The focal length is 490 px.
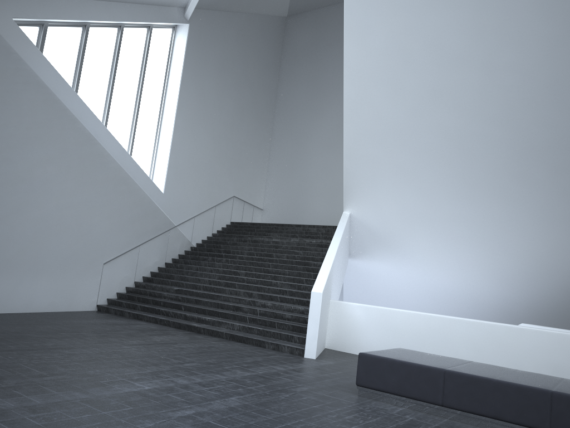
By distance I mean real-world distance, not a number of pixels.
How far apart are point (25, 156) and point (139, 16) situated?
5775mm

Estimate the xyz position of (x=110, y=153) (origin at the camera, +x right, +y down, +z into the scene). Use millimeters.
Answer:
(-4747, -1643, 13427)

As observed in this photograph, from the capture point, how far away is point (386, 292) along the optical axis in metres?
17.0

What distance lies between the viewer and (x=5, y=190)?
1040 centimetres

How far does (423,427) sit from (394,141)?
8145mm

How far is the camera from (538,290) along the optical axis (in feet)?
41.2

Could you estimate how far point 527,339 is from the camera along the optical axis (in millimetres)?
8912

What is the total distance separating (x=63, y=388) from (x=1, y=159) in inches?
270

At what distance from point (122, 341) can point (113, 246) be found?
5.57 metres

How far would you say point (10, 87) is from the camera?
1036 centimetres

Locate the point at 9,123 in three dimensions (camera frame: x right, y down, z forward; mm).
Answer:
(-5797, -1905, 10396)

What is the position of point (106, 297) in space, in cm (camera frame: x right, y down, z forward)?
(-495, 230, 1365)

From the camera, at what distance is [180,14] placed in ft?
53.1

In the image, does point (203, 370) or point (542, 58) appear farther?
point (542, 58)

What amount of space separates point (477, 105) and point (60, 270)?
10.3 m

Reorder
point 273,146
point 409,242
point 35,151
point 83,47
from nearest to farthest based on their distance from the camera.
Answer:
point 35,151 < point 83,47 < point 409,242 < point 273,146

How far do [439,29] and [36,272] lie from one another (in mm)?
10169

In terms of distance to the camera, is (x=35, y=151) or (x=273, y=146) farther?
(x=273, y=146)

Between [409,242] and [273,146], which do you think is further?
[273,146]

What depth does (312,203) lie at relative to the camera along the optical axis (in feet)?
73.8

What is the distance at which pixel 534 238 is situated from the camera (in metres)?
11.6

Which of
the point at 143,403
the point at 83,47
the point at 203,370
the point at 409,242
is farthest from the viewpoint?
the point at 409,242

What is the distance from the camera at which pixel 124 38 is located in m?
14.6
